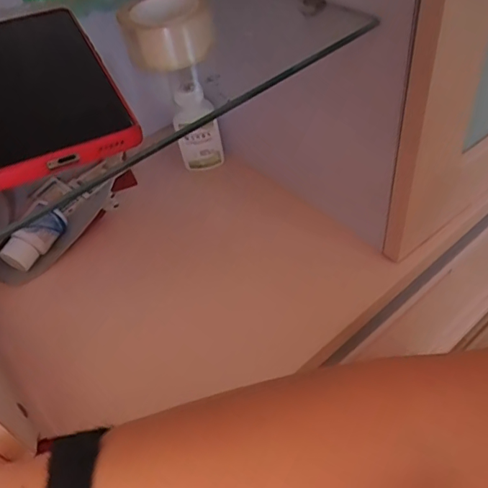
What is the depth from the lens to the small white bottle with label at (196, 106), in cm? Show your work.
Opposite edges: (181, 70), (207, 169)
True span across the line of sight: about 10.9 cm
Span in the image = sqrt((207 - 181)^2 + (169 - 70)^2) = 102 px
Focal length: about 490 px
Distance from the camera = focal length * true span / span in the image = 490 * 10.9 / 102 = 52.4 cm
